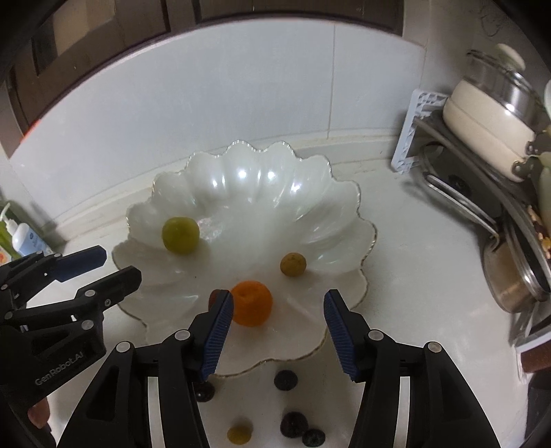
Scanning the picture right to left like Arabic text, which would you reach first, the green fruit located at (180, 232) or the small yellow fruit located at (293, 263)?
The small yellow fruit.
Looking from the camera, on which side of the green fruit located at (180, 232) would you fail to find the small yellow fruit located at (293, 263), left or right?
Left.
